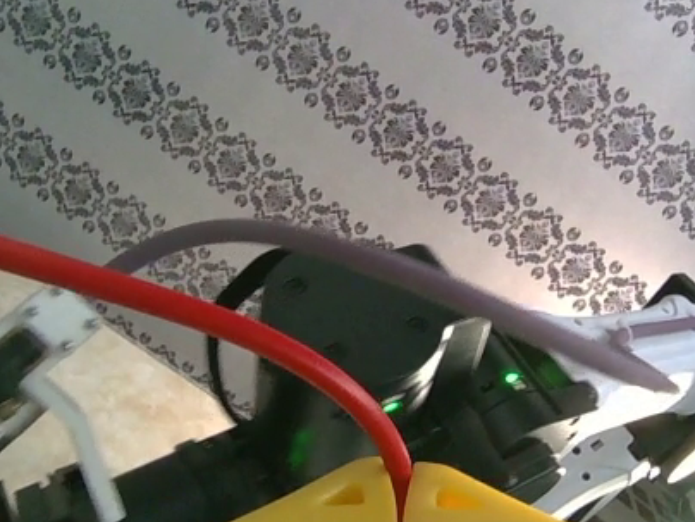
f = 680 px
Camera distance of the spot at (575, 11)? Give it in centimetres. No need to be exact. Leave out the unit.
61
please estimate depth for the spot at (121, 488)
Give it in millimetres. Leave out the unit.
226
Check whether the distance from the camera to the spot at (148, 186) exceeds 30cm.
yes
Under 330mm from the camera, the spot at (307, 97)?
no
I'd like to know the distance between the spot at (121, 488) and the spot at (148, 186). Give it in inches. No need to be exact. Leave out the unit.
22
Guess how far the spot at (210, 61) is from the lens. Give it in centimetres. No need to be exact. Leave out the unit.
68
